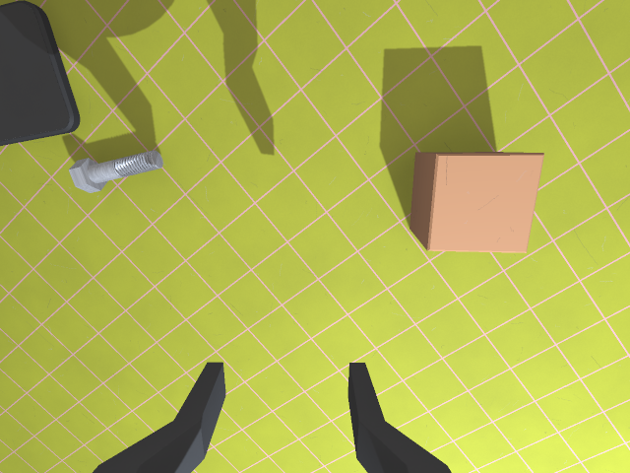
the camera and the bolt at [98, 173] less than 9 cm apart?
Answer: no
I need the actual distance from the bolt at [98, 173] to the cube at [474, 200], not the on-screen one. Answer in centimeters.
Answer: 22.0 cm
From where this photo was taken, how far away is the cube at [474, 200] in centimeters?
Answer: 15.1 cm
Which is closest to the camera between the spot at [609, 432] and the spot at [611, 267]?
Answer: the spot at [611, 267]
The spot at [293, 468] closer than the spot at [286, 236]?
Answer: no
Range to the spot at [310, 81] in centimeters?
Answer: 18.8 cm
What's the distance from my viewpoint to the spot at [250, 412] in centimeters?
Answer: 25.9 cm
